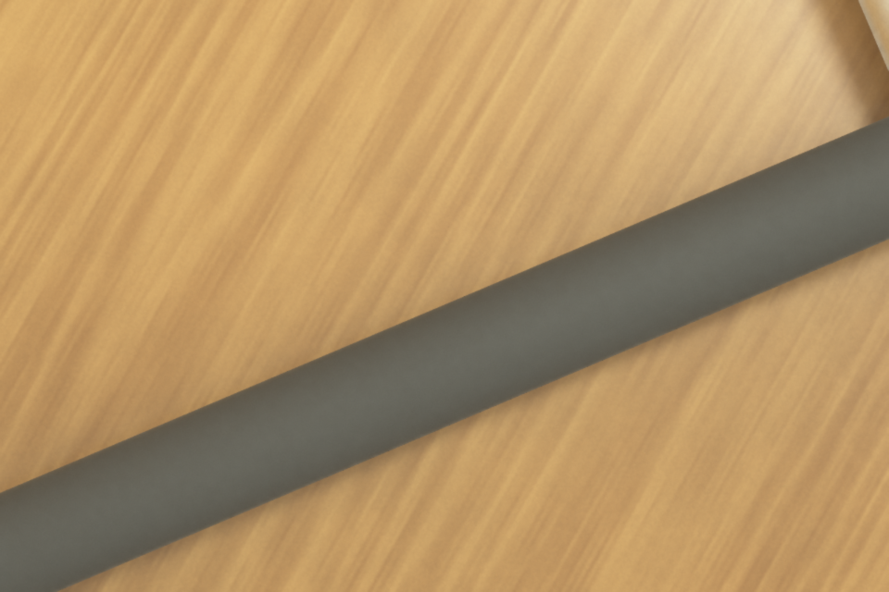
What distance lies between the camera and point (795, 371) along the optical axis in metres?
0.514

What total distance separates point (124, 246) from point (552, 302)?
0.328 feet

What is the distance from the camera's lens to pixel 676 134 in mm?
515

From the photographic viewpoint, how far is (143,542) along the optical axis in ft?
1.618

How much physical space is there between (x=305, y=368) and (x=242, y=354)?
0.078ft

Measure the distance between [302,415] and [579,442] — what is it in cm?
6.7

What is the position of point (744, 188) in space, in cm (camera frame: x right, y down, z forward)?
(6.5, -2.3, 49.5)

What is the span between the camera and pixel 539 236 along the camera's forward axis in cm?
51.4

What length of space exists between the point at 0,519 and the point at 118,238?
70mm

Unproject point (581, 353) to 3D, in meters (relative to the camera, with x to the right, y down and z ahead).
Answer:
(0.030, 0.013, 0.492)

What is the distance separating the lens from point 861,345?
514 mm

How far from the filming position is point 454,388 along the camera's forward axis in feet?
1.606

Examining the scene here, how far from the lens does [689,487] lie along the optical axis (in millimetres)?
514

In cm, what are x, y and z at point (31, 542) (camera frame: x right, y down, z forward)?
(-8.9, 5.3, 48.8)

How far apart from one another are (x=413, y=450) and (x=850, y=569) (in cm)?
10.2

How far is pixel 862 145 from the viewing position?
0.493m

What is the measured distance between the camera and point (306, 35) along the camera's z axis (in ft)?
1.690

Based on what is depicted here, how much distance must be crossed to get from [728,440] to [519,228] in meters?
0.067
